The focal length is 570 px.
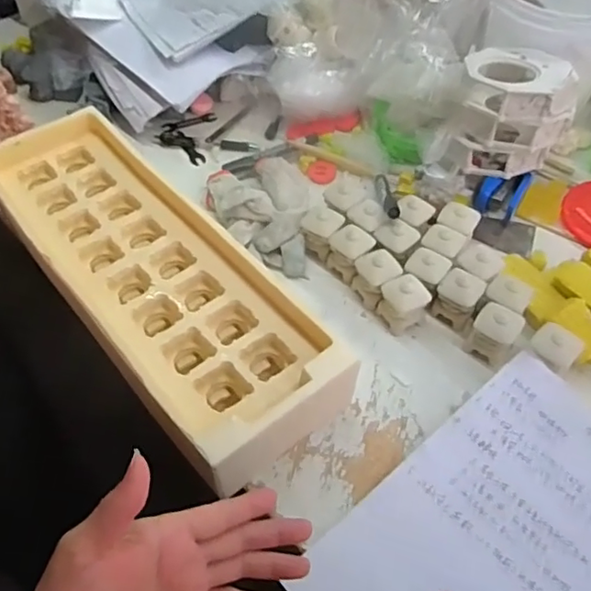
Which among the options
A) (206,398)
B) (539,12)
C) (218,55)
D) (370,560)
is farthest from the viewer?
(218,55)

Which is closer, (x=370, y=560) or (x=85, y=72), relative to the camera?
(x=370, y=560)

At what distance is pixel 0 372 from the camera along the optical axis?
2.479 ft

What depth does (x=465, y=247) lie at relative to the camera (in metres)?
0.62

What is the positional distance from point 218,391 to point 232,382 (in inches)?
0.89

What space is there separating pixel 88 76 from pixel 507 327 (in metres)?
0.65

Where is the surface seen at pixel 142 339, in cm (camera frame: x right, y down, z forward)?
(-14.0, 4.0, 52.0)

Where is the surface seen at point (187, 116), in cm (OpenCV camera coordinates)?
(-15.2, -25.1, 81.8)

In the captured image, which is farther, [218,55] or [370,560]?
[218,55]

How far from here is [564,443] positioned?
50.0 cm

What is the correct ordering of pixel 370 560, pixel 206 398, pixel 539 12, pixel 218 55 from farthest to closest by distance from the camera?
pixel 218 55
pixel 539 12
pixel 206 398
pixel 370 560

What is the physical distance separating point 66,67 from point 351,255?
19.79 inches

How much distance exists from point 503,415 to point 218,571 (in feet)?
0.95

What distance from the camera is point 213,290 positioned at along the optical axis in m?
0.57

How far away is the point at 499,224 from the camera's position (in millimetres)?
707

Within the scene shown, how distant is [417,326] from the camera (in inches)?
23.71

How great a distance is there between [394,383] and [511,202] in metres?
0.28

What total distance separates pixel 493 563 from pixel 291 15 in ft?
2.19

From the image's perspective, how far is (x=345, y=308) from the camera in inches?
24.57

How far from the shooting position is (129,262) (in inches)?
22.90

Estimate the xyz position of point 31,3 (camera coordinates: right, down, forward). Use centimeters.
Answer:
(-42.0, -46.4, 92.7)

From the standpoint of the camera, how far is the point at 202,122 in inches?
32.21

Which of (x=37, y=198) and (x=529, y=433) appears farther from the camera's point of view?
(x=37, y=198)
